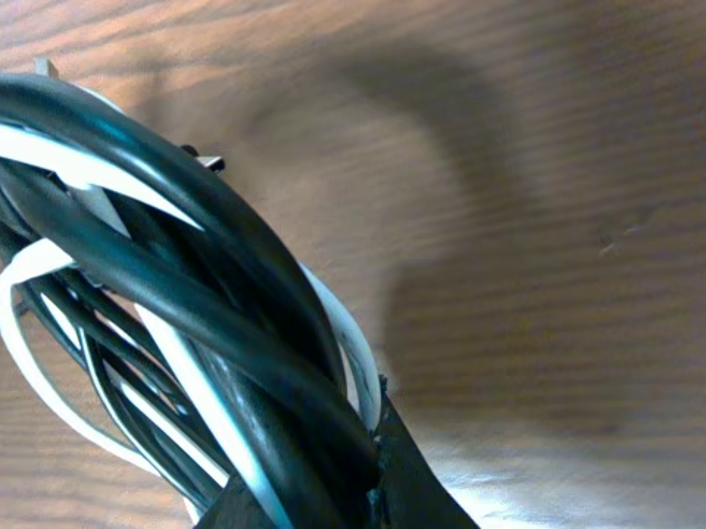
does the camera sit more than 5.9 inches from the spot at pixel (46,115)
no
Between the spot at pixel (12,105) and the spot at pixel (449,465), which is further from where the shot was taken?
The spot at pixel (449,465).
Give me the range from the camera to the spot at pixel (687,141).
About 5 inches from the camera.
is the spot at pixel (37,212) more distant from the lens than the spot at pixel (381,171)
no
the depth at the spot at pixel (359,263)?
Close to 6 inches.
